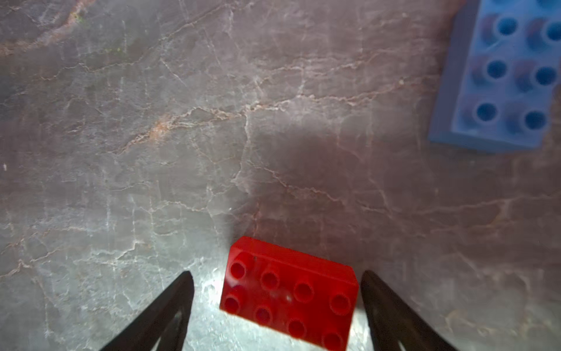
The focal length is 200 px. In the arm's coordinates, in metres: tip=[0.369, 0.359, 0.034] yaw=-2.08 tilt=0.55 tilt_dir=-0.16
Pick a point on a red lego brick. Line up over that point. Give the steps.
Red lego brick: at (294, 291)
Where the gripper would land: (278, 283)
Offset right in the picture ≈ 0.008 m
Offset up in the picture ≈ -0.002 m
Picture right, in the arm's axes = (cos(yaw), sin(yaw)) = (cos(-2.08), sin(-2.08)) = (-0.487, -0.873)
Picture up, in the arm's axes = (-sin(yaw), cos(yaw)) = (0.873, -0.487)
Move = offset right × picture right + offset up × picture up = 0.008 × (-0.487, -0.873) + (-0.002) × (0.873, -0.487) = (-0.006, -0.006) m
Goal = tip + move = (0.369, 0.359) + (-0.006, -0.006) = (0.363, 0.353) m
Length of the move = √((-0.006)² + (-0.006)²) = 0.008 m
Already lined up (within 0.02 m)? 0.008 < 0.02, so yes
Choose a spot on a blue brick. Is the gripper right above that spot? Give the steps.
Blue brick: at (499, 79)
Where the gripper would land: (278, 283)
Offset right in the picture ≈ 0.089 m
Offset up in the picture ≈ 0.084 m
Picture right, in the arm's axes = (cos(yaw), sin(yaw)) = (cos(-2.08), sin(-2.08)) = (-0.487, -0.873)
Picture up, in the arm's axes = (-sin(yaw), cos(yaw)) = (0.873, -0.487)
Move = offset right × picture right + offset up × picture up = 0.089 × (-0.487, -0.873) + 0.084 × (0.873, -0.487) = (0.030, -0.119) m
Goal = tip + move = (0.369, 0.359) + (0.030, -0.119) = (0.399, 0.240) m
Length of the move = √(0.030² + (-0.119)²) = 0.123 m
Lined up (within 0.02 m)? 0.123 ≥ 0.02, so no
